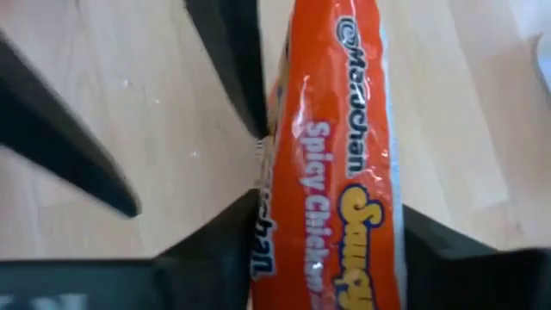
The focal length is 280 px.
Prompt: ok so the spot at [170, 85] and the spot at [305, 195], which one is further away from the camera in this shot
Response: The spot at [170, 85]

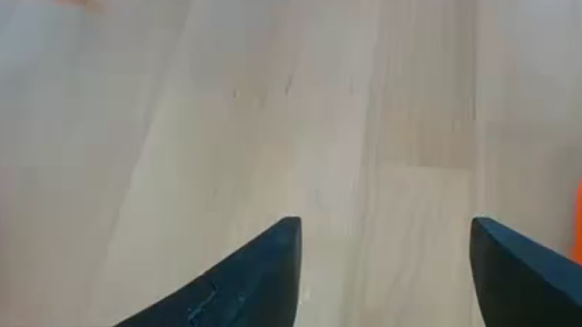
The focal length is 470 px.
Prompt: ok so the spot at [523, 310] and the spot at [568, 15], which one is further away from the camera in this shot
Response: The spot at [568, 15]

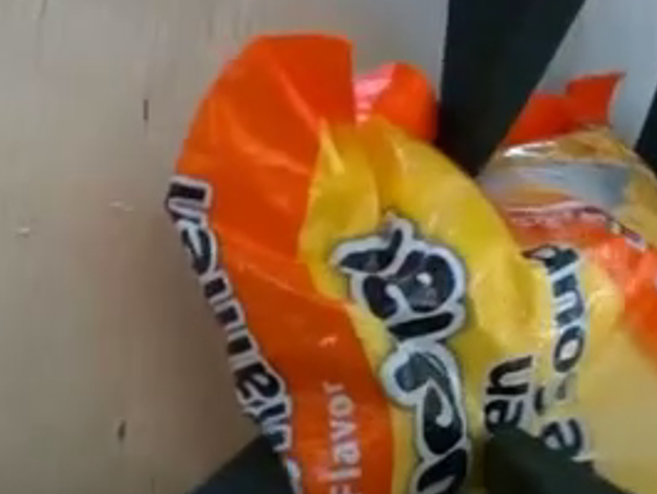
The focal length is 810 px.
Prompt: ok so the spot at [348, 6] and the spot at [623, 53], which one is further away from the camera in this shot
Response: The spot at [623, 53]

